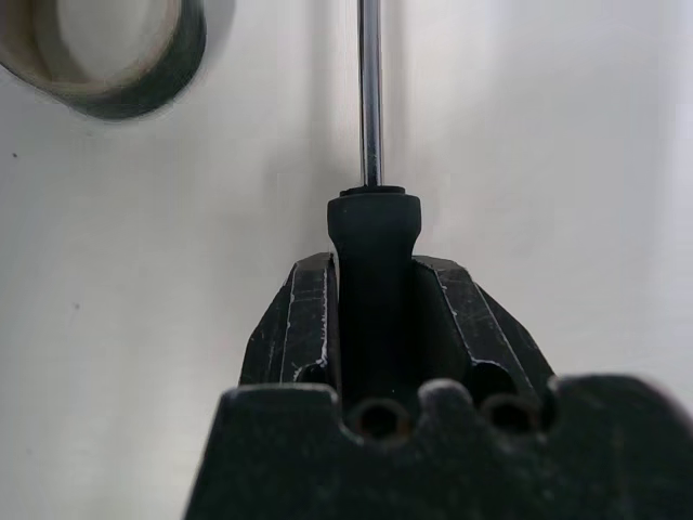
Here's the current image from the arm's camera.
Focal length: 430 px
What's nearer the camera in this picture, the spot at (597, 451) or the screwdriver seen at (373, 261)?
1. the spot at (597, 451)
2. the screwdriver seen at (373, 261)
1. the spot at (597, 451)
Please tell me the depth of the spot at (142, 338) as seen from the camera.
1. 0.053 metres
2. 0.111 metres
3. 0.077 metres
2. 0.111 metres
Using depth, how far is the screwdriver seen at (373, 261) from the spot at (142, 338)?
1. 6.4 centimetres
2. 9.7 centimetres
1. 6.4 centimetres
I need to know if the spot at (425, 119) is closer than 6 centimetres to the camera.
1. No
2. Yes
1. No
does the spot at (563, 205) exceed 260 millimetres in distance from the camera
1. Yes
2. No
2. No
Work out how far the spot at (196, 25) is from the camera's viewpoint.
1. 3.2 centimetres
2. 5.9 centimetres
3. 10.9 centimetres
3. 10.9 centimetres
